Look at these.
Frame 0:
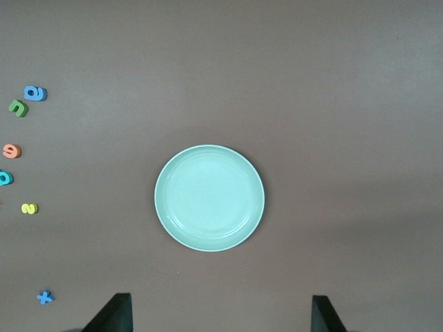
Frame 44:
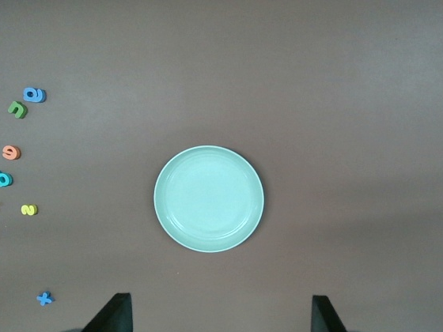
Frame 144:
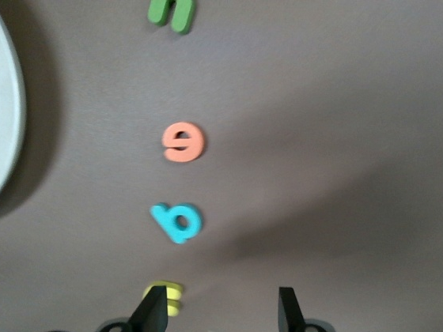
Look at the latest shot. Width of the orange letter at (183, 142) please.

0.028 m.

